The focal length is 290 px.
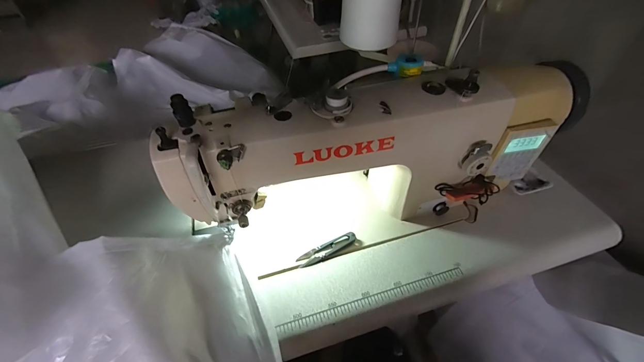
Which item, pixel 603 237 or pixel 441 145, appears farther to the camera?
pixel 603 237

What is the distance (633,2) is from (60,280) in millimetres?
1196

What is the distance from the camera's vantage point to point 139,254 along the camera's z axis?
0.389 m

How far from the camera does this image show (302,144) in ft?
1.086

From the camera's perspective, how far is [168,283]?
39.1cm

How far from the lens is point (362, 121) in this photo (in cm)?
33.8

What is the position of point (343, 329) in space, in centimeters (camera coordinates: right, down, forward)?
(3.0, 20.5, 39.6)

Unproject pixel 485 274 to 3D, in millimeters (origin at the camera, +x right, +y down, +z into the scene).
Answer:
(251, 144, 441)

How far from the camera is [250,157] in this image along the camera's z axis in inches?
12.80

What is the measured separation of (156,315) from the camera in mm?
364

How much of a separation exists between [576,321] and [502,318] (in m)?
0.119

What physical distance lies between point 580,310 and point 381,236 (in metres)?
0.396

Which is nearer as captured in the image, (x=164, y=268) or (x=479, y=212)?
(x=164, y=268)

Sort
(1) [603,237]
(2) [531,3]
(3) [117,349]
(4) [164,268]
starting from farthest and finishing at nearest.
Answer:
(2) [531,3]
(1) [603,237]
(4) [164,268]
(3) [117,349]

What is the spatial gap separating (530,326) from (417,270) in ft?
0.998

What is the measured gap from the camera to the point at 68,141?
0.713 meters

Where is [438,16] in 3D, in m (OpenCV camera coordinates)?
(0.431, -0.609, 1.065)

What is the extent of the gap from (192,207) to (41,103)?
1380 millimetres

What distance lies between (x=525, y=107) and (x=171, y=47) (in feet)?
4.092

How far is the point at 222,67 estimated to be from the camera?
45.23 inches

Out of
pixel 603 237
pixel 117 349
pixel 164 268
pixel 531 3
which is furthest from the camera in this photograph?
pixel 531 3

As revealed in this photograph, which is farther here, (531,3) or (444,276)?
(531,3)

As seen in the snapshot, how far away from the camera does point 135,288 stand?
36.6 cm
